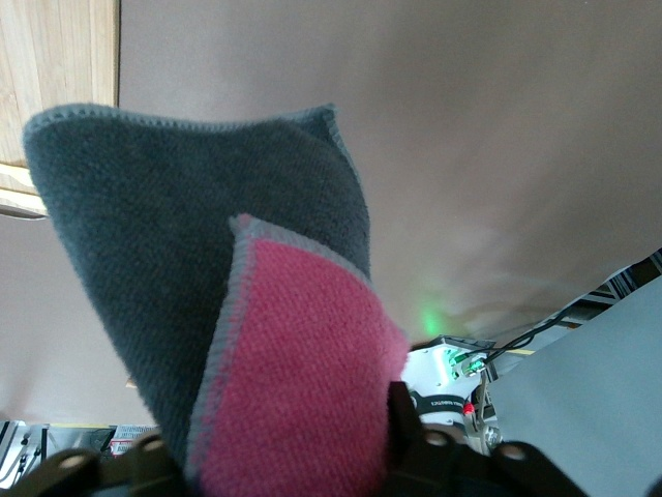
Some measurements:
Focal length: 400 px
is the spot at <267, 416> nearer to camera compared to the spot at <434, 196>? Yep
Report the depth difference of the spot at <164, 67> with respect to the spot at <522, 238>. -10 inches
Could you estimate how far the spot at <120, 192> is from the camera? 5 inches
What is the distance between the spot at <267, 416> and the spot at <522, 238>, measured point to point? 25 inches
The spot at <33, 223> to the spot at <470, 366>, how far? 35 inches
